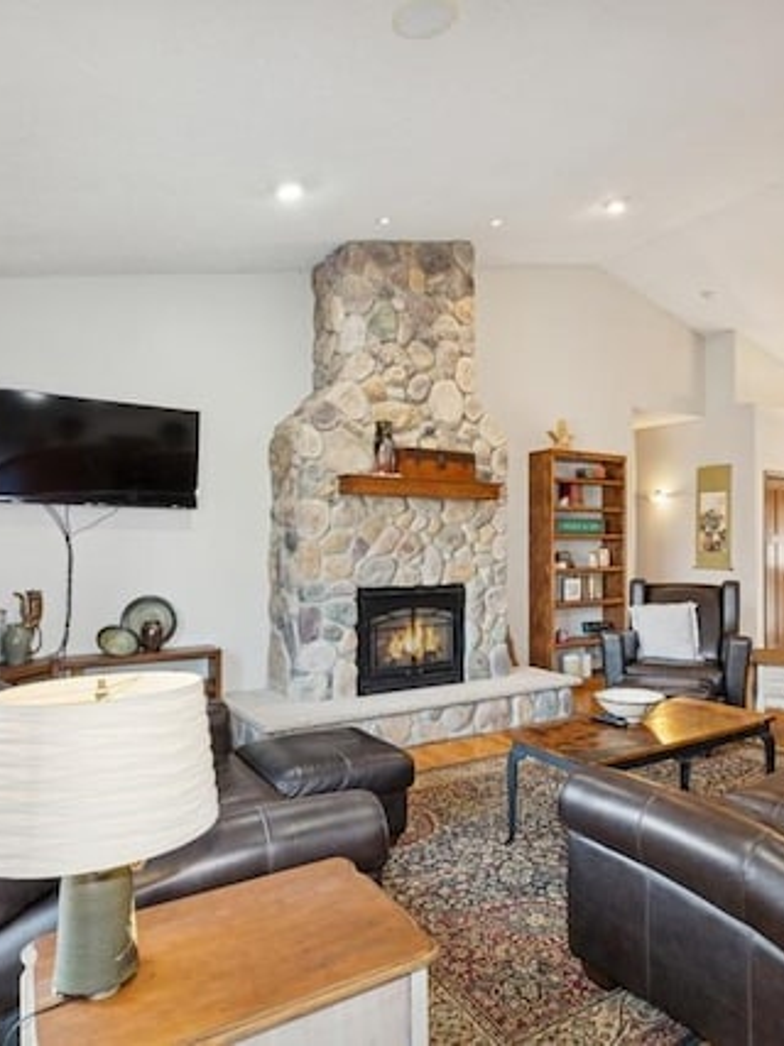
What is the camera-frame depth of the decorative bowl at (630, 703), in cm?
347.1
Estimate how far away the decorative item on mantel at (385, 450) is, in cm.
500.8
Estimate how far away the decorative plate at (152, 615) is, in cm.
463.3
